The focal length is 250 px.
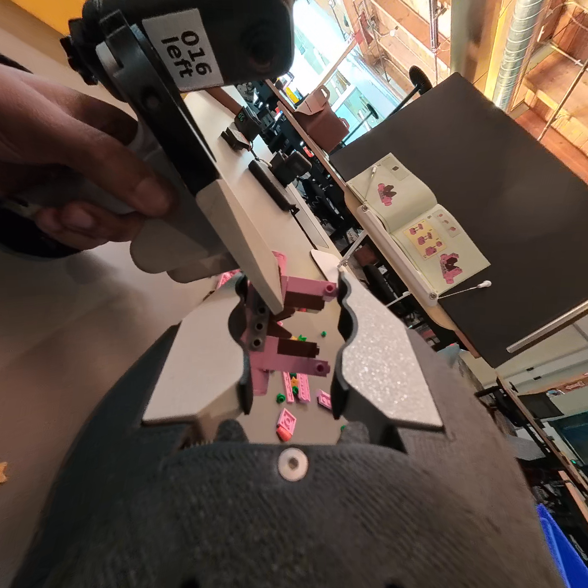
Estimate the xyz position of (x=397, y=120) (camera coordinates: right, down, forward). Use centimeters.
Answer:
(19.8, -33.2, 47.3)

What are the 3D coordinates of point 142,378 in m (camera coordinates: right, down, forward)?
(-0.044, 0.025, 0.072)

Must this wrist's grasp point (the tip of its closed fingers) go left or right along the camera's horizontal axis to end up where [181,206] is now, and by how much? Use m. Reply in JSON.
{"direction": "left", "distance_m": 0.054}

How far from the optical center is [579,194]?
0.393 m

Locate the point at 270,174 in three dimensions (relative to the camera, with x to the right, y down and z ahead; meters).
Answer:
(-0.056, -0.280, 0.579)

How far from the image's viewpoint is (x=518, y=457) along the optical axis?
3163 millimetres

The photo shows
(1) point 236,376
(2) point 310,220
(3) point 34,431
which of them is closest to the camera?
(1) point 236,376

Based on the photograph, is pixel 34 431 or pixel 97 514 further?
pixel 34 431

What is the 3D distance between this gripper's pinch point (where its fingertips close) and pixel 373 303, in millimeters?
62

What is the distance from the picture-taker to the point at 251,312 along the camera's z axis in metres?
0.125

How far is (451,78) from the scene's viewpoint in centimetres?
46.3

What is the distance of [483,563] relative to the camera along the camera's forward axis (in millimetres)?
38

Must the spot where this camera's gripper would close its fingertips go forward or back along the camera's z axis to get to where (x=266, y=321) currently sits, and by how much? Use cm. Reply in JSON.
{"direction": "back", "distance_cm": 2.9}

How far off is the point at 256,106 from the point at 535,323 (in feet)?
11.263

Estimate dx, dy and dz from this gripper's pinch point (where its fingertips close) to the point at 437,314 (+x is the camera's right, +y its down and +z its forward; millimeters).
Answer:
(240, 49, 261)

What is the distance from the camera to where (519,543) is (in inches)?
1.70

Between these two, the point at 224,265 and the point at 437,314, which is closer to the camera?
the point at 224,265

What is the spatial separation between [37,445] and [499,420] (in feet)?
17.665

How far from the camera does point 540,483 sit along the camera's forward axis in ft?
10.823

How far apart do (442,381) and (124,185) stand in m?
0.141

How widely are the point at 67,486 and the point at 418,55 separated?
23.304 feet

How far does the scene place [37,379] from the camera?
122 mm

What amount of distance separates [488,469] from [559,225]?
53.1 cm

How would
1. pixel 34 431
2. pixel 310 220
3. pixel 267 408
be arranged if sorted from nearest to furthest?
1. pixel 34 431
2. pixel 267 408
3. pixel 310 220

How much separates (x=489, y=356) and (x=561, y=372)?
6458 millimetres

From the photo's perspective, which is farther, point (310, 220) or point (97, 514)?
point (310, 220)

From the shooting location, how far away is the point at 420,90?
279.6 centimetres
